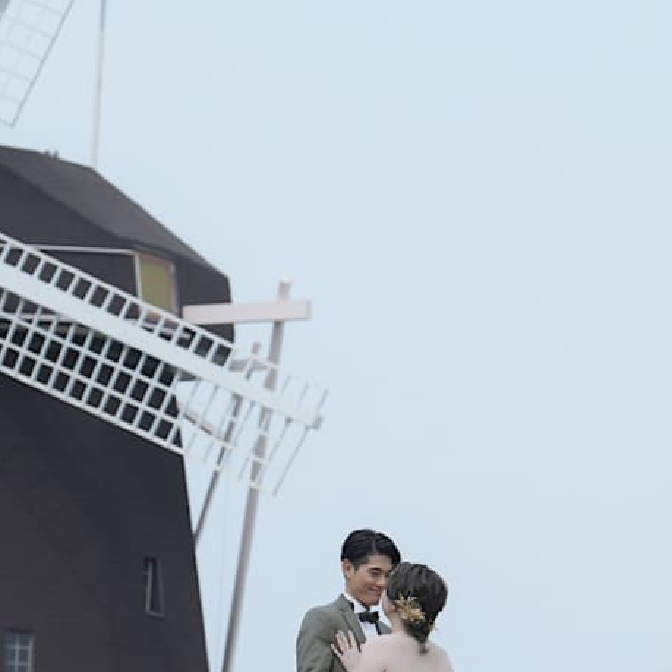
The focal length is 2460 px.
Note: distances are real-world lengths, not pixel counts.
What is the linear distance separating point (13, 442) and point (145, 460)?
1621 mm

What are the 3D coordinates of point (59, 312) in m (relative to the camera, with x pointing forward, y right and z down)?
(22.56, -2.54, -0.21)

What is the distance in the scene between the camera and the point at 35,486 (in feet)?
77.1

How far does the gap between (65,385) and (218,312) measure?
1.70 metres

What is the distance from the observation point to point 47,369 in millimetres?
23991

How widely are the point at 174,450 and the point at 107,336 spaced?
1288mm

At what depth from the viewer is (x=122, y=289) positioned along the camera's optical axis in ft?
77.6

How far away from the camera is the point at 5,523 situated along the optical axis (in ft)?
76.1

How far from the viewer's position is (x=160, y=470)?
978 inches

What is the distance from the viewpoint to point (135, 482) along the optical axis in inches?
959

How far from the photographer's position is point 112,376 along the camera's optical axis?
2309cm

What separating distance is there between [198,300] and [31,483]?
263 centimetres

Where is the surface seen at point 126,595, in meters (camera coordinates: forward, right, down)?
(23.79, -2.03, 2.51)

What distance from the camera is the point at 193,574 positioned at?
25.3 metres

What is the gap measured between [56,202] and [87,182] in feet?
4.30

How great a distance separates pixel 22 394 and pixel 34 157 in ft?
8.33

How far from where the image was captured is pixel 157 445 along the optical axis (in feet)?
81.8

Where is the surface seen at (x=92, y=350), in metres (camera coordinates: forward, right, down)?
(23.52, -2.33, 0.14)
